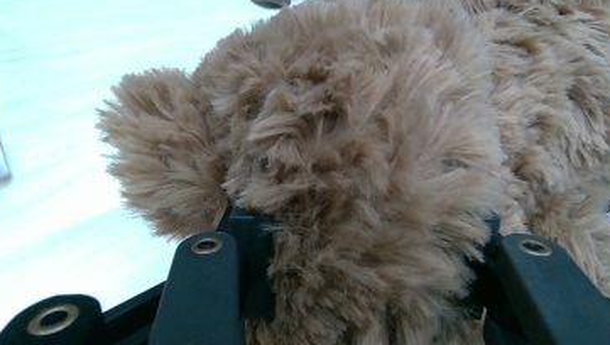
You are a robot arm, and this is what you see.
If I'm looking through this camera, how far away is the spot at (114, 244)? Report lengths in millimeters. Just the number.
222

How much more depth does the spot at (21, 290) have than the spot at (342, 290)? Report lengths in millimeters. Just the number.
123

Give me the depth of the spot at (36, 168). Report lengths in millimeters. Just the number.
242

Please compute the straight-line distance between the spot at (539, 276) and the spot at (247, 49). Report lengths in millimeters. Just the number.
78

